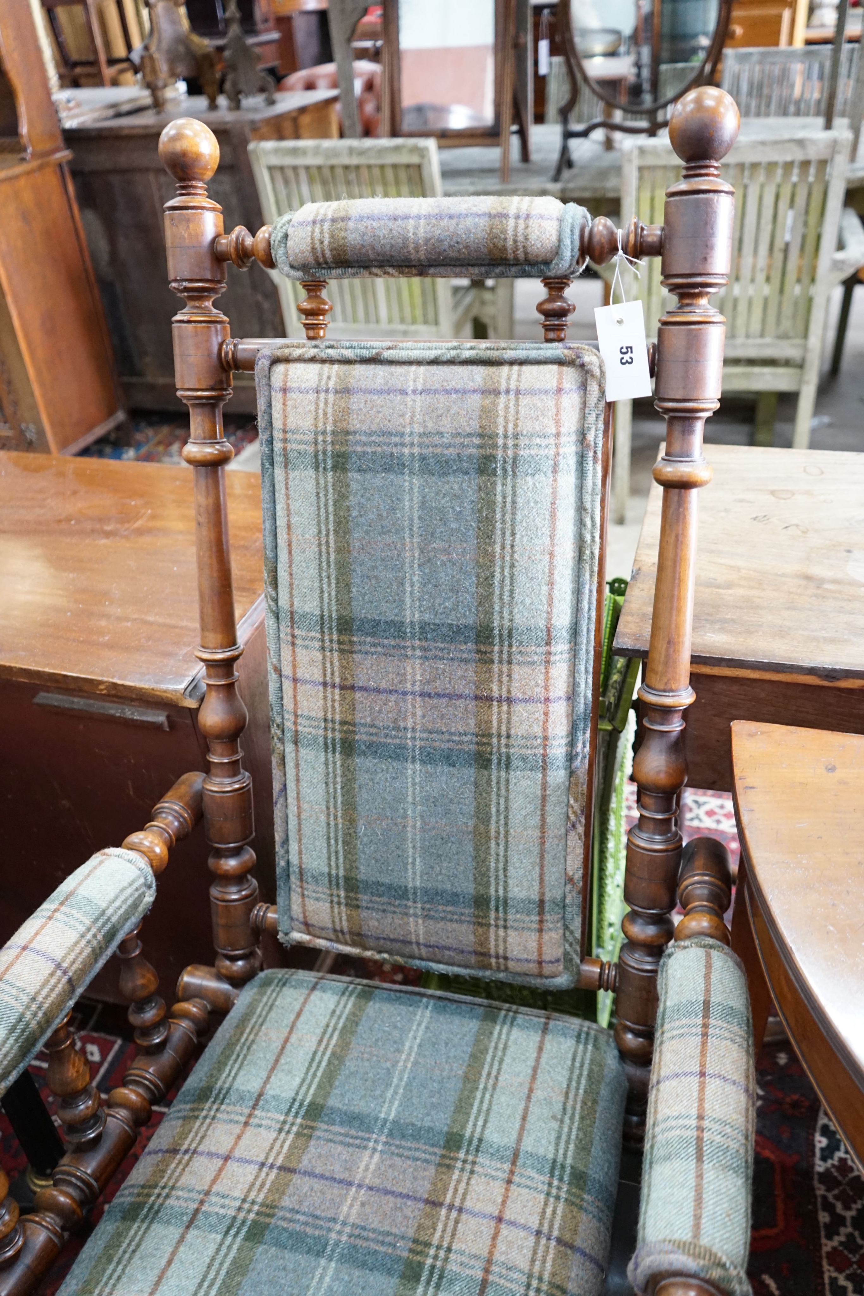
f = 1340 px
Tell me the distance from the camera to the turned wooden spindle at (678, 552). Answer in a sentence.
The distance from the camera to the turned wooden spindle at (678, 552) is 1.36 metres.
Where along the depth axis is the tartan upholstered backrest, counting from the camera? Answer in a sentence.
Along the camera's viewing axis, the tartan upholstered backrest is 1.40 metres out.
Need depth of the string tie on tag at (617, 274) from the camera. Answer in a sentence.
The string tie on tag at (617, 274) has a depth from the camera of 1.29 metres.
Give the depth of the auction lot tag at (623, 350) relative to the camera. Answer in a sentence.
The auction lot tag at (623, 350) lies at roughly 1.32 metres from the camera.
Need to know if the spot at (556, 674) is further from the camera than the spot at (16, 854).
No
